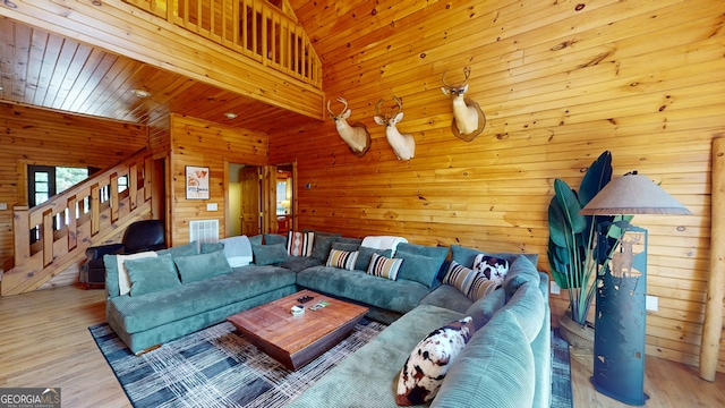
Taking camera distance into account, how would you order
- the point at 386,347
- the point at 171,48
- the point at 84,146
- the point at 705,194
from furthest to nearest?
the point at 84,146 > the point at 171,48 > the point at 705,194 > the point at 386,347

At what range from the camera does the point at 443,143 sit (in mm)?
3688

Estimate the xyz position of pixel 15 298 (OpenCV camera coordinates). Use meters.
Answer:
(-5.12, 1.40, 3.90)

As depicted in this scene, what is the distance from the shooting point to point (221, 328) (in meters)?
3.01

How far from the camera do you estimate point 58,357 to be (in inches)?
96.9

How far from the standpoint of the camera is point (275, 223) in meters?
5.86

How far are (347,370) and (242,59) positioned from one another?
3832 millimetres

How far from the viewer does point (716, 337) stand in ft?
7.20

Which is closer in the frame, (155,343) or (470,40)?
(155,343)

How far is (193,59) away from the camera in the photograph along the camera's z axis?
3094mm

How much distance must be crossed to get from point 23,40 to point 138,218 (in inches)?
140

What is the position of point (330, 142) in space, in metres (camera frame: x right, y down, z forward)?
(-0.60, -1.15, 4.91)

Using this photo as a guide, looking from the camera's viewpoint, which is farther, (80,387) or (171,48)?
(171,48)

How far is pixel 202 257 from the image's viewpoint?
347cm

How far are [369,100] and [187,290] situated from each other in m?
3.67

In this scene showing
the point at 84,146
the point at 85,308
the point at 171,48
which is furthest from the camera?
the point at 84,146

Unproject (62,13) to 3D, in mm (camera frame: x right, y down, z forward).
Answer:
(-2640, -1682, 2328)

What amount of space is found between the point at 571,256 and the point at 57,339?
5.45m

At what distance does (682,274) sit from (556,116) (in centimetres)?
187

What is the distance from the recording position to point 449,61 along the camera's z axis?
357 centimetres

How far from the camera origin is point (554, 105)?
9.62ft

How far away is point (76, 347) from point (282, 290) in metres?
2.05

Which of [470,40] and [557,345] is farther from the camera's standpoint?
[470,40]
